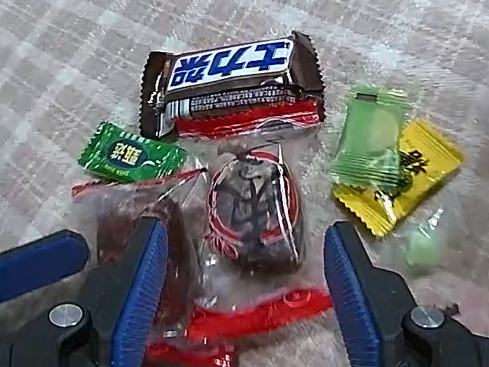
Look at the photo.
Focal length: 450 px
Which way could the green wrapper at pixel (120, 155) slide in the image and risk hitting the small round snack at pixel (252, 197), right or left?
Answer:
right
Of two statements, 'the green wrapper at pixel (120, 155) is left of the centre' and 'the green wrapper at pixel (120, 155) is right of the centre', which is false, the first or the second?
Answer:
the second
